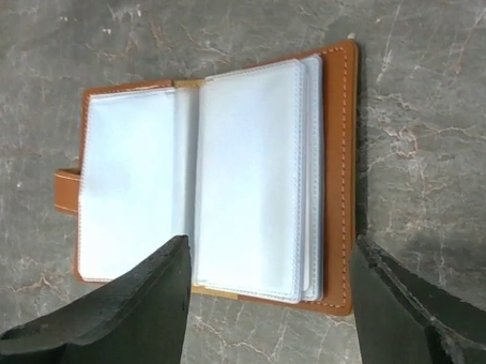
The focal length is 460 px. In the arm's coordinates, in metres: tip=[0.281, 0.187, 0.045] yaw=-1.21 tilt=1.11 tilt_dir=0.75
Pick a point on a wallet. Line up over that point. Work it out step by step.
Wallet: at (218, 155)
Spot straight below the gripper: (319, 242)
Offset right in the picture ≈ -0.052 m
Offset up in the picture ≈ 0.039 m
Picture right, in the arm's axes = (cos(yaw), sin(yaw)) = (cos(-1.21), sin(-1.21)) = (0.353, -0.936)
Picture up, in the arm's axes = (-sin(yaw), cos(yaw)) = (0.936, 0.353)
Move = offset right × picture right + offset up × picture up = -0.052 × (0.353, -0.936) + 0.039 × (0.936, 0.353) = (0.018, 0.062) m
New position = tip + move = (0.281, 0.187) + (0.018, 0.062) = (0.299, 0.249) m
Length of the move = √(0.018² + 0.062²) = 0.065 m
Already lined up (within 0.02 m)? 0.065 ≥ 0.02, so no
